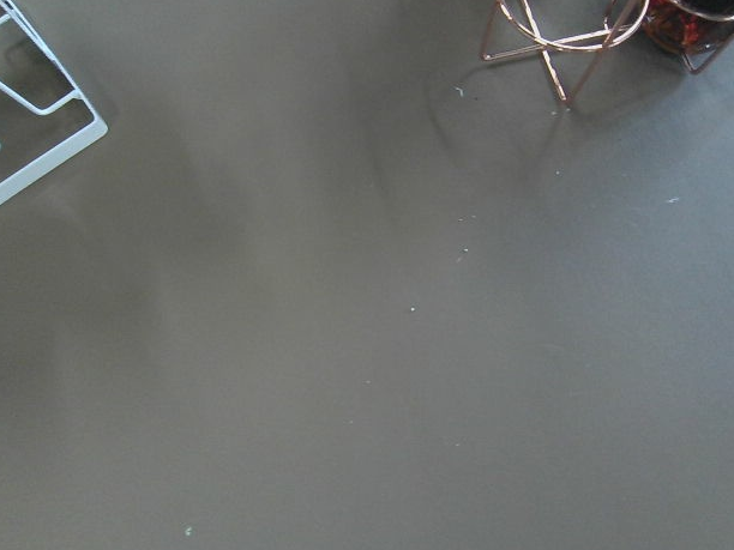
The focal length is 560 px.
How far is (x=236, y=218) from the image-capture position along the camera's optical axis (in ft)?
1.114

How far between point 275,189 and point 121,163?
0.098m

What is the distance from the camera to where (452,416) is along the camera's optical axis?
30.9 cm

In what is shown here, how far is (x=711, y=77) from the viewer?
0.360m

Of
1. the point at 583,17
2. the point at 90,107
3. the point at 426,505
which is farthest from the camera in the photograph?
the point at 583,17

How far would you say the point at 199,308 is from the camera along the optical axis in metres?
0.327

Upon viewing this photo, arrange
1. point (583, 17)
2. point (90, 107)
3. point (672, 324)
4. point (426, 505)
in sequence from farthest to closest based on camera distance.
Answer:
point (583, 17)
point (90, 107)
point (672, 324)
point (426, 505)

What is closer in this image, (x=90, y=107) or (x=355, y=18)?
(x=90, y=107)

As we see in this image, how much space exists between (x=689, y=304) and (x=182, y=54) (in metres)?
0.351

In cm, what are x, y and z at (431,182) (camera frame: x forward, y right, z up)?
(34.4, 4.0, 5.7)

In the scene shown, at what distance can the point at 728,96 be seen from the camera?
357mm

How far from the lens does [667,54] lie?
36.5 centimetres

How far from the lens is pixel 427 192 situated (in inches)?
13.48

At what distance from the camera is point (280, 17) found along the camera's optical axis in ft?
1.222

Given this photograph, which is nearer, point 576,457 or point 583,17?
point 576,457

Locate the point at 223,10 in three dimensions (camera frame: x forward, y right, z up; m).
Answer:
(0.374, -0.096, 0.177)

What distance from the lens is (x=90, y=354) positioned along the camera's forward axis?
0.321 m

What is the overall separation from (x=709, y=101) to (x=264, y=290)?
1.007 feet

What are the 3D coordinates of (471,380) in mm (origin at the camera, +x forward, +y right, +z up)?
(313, 59, -59)

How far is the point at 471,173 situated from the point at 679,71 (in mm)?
156

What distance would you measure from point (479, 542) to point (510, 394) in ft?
0.259

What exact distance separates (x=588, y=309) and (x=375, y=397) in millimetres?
133
